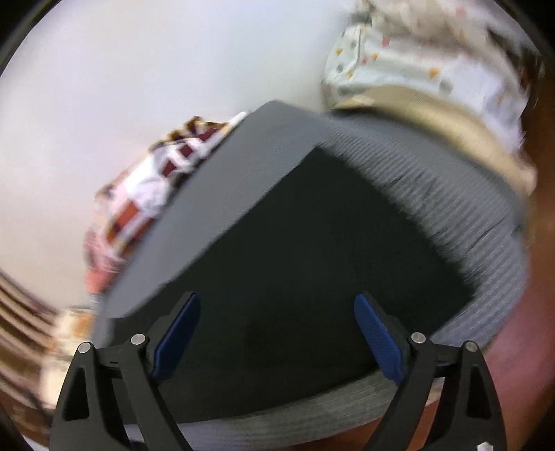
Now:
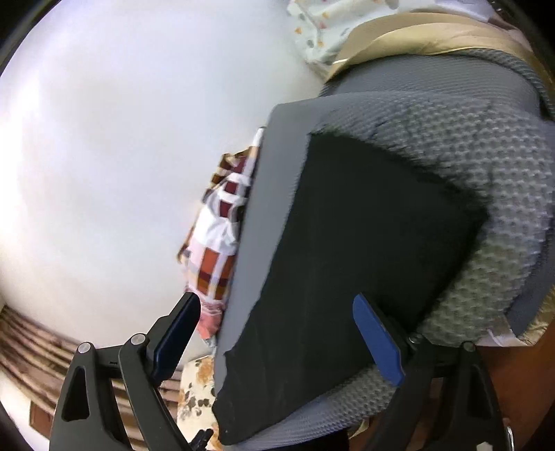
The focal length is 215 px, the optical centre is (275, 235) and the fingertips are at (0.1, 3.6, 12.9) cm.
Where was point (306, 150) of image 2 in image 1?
[303, 156]
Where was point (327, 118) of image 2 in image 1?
[340, 143]
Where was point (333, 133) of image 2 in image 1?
[342, 161]
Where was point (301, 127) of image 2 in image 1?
[306, 134]
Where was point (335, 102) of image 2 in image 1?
[352, 134]
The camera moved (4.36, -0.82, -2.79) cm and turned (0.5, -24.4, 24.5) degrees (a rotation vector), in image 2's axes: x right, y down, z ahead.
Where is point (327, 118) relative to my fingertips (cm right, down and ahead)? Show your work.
In image 1: (340, 143)
Lens distortion: too large to triangulate
Depth: about 20.3 cm
Right of the camera: about 5.7 cm
Down from the camera: about -12.7 cm
From the fingertips = (right, down, depth) - fingertips = (5.7, -12.7, 20.3) - (0.1, 3.6, 12.9) = (5.6, -16.3, 7.4) cm
Would closing now pinch that exact spot? no
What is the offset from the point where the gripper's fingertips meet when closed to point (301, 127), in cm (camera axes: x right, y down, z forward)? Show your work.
In image 1: (306, 134)
Lens distortion: too large to triangulate
Depth: about 27.8 cm
Right of the camera: about 3.7 cm
Down from the camera: about -15.5 cm
From the fingertips = (right, down, depth) - fingertips = (3.7, -15.5, 27.8) - (0.1, 3.6, 12.9) = (3.6, -19.1, 14.9) cm
Would closing now pinch that exact spot? no
